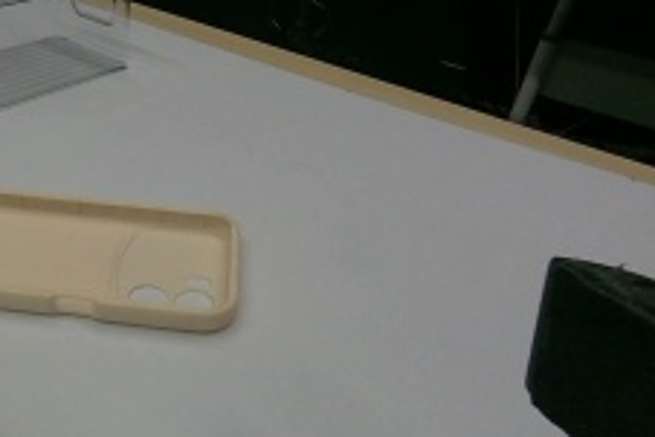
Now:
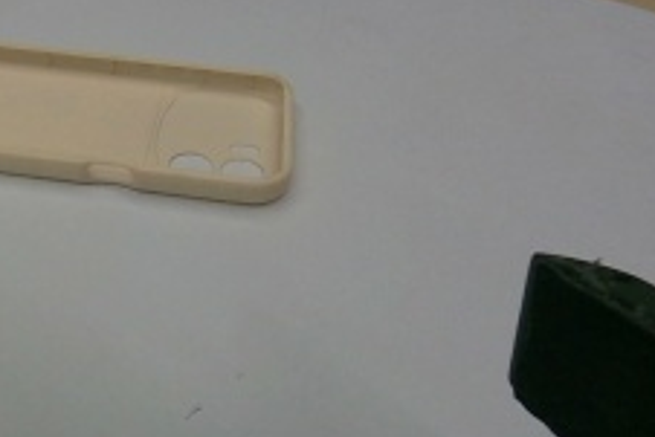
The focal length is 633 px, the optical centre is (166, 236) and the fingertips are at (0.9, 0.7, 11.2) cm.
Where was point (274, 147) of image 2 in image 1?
[223, 279]
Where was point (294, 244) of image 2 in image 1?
[241, 368]
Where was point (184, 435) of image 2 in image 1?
out of view
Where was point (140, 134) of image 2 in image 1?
[102, 269]
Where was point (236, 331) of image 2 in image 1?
out of view
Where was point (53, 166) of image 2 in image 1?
[22, 299]
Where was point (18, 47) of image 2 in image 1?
out of view
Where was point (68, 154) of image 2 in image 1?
[35, 288]
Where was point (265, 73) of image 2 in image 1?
[214, 213]
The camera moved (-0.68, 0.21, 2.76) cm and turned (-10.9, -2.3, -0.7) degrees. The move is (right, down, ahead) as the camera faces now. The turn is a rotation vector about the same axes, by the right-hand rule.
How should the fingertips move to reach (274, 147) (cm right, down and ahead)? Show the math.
Match in image 1: (223, 279)
Lens distortion: small
Corrected for the turn = (223, 279) rotated by (10.9, 2.3, 0.7) degrees = (249, 159)
Disparity in x = 249 - 274 = -25 px
Pixels from centre = 249 - 166 = 83 px
Depth = (focal length * move right - pixels from centre * move ahead) / disparity = (633 * (-0.68) - 83 * 2.76) / (-25) = (-430.44 - 229.08) / (-25) = -659.52 / (-25) = 26.4 cm
Right of the camera = (x - centre x) * depth / focal length = (274 - 166) * 26.4 / 633 = 4.5 cm
Down from the camera = (y - centre y) * depth / focal length = (147 - 236) * 26.4 / 633 = -3.7 cm
Offset = (right, down, depth) - fingertips = (4.5, -3.7, 26.4) - (0.9, 0.7, 11.2) = (3.6, -4.4, 15.2) cm
Would the fingertips close on that exact spot? no
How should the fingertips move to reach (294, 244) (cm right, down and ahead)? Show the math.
Match in image 1: (241, 368)
Lens distortion: small
Corrected for the turn = (241, 368) rotated by (10.9, 2.3, 0.7) degrees = (264, 247)
Disparity in x = 264 - 294 = -30 px
Pixels from centre = 264 - 166 = 98 px
Depth = (focal length * move right - pixels from centre * move ahead) / disparity = (633 * (-0.68) - 98 * 2.76) / (-30) = (-430.44 - 270.48) / (-30) = -700.92 / (-30) = 23.4 cm
Right of the camera = (x - centre x) * depth / focal length = (294 - 166) * 23.4 / 633 = 4.7 cm
Down from the camera = (y - centre y) * depth / focal length = (244 - 236) * 23.4 / 633 = 0.3 cm
Offset = (right, down, depth) - fingertips = (4.7, 0.3, 23.4) - (0.9, 0.7, 11.2) = (3.8, -0.4, 12.2) cm
Would the fingertips close on that exact spot? no
